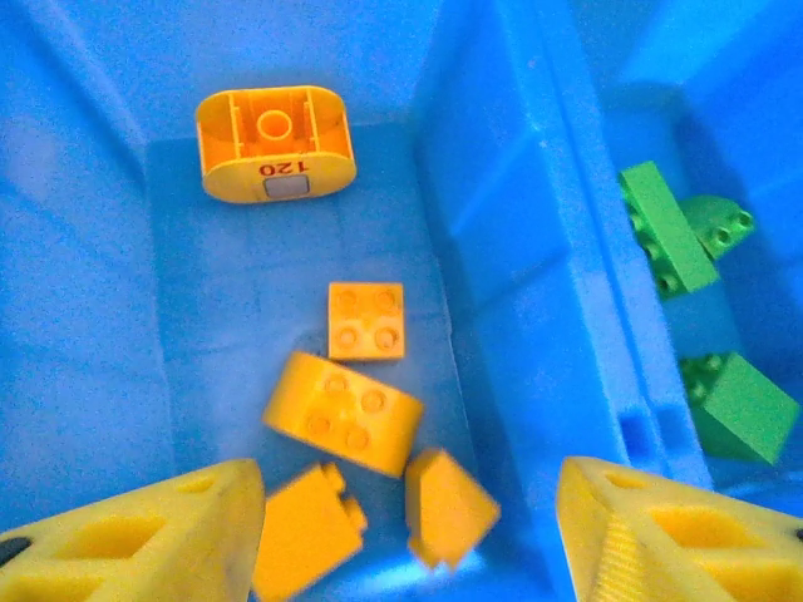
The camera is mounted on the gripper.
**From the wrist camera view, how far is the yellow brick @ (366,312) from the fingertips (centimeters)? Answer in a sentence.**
The Euclidean distance from the gripper fingertips to the yellow brick @ (366,312) is 11.5 cm.

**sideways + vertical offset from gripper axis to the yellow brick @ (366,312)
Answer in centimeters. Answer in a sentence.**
In the gripper's frame, pointing the fingers straight at the yellow brick @ (366,312) calls for a shift of 1.7 cm to the left and 2.1 cm down.

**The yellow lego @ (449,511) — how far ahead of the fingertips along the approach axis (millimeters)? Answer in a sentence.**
In the gripper's forward direction, the gap from the tips to the yellow lego @ (449,511) measures 59 mm.

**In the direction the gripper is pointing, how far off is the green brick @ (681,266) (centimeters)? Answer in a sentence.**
The along-axis distance from the fingertips to the green brick @ (681,266) works out to 13.9 cm.

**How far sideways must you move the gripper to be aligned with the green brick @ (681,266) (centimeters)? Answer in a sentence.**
Measured sideways from the fingers, the position of the green brick @ (681,266) is 12.4 cm to the right.

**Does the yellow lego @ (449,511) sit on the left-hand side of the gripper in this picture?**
Nope.

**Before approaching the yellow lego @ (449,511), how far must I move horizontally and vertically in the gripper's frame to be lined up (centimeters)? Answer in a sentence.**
In the tool frame, pointing the fingers straight at the yellow lego @ (449,511) calls for a shift of 1.5 cm to the right and 7.5 cm down.

